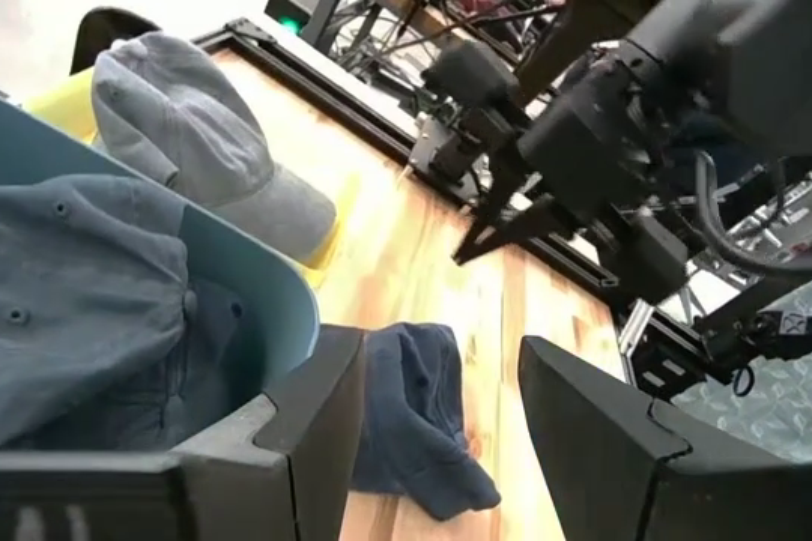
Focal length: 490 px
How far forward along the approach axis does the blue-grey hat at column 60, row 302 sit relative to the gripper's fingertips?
10 cm.
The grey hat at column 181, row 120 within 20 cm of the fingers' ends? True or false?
False.
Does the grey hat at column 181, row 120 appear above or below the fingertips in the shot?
Above.
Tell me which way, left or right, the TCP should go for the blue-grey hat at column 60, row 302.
Left.
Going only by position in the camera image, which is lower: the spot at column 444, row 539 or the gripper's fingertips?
The spot at column 444, row 539.
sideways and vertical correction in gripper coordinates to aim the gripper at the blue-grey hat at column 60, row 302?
Left by 16 cm / down by 3 cm.
